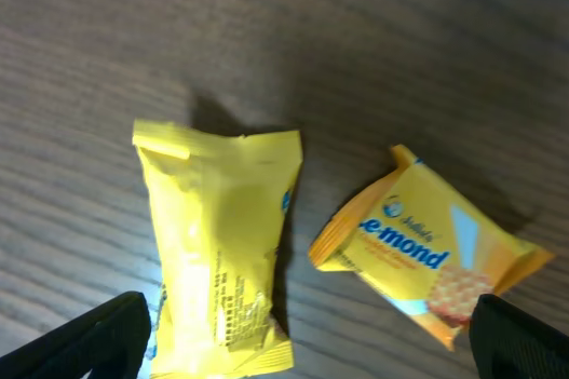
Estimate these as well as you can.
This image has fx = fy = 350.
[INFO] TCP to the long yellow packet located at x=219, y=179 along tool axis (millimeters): 49
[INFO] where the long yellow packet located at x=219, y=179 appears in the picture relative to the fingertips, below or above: above
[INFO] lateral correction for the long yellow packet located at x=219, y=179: left
